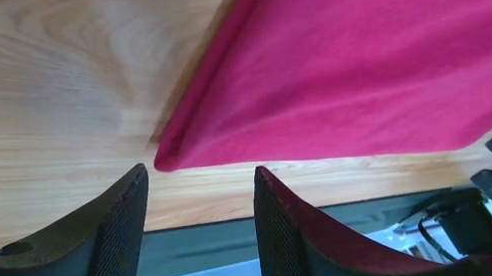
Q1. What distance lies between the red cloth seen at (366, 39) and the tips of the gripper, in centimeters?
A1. About 7.8 cm from the red cloth seen at (366, 39).

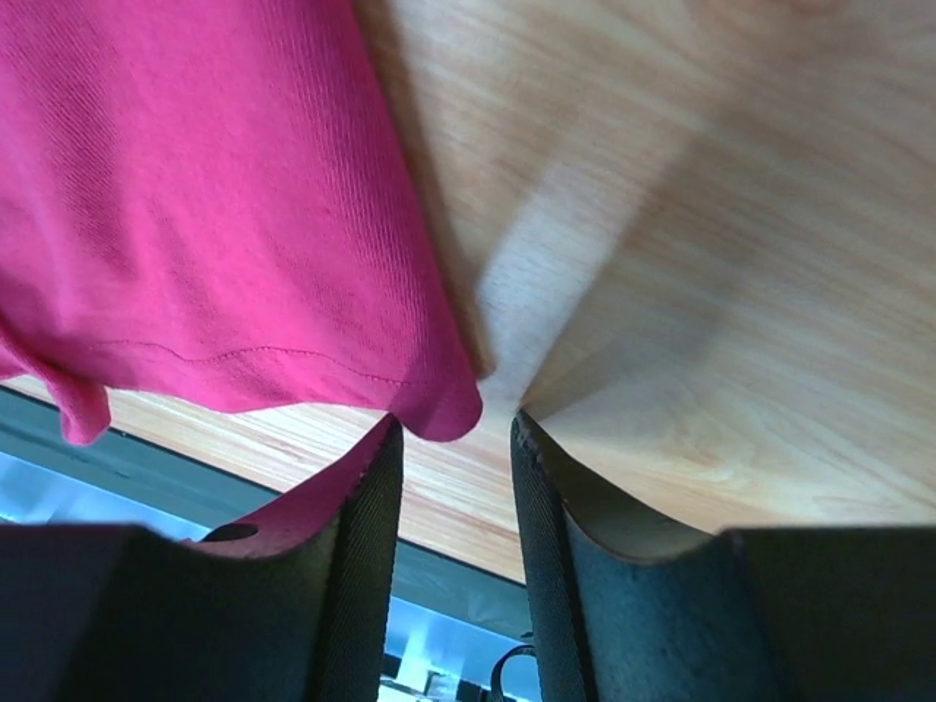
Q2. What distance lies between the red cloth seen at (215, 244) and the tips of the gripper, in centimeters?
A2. About 7.3 cm from the red cloth seen at (215, 244).

